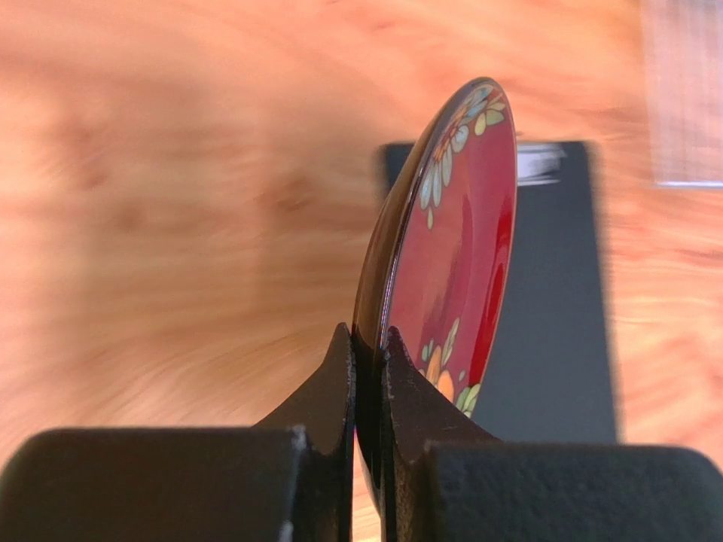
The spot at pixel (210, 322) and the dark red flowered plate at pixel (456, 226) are 115 millimetres apart.
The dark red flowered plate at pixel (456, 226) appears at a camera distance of 175 millimetres.
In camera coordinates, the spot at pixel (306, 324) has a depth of 243 millimetres.
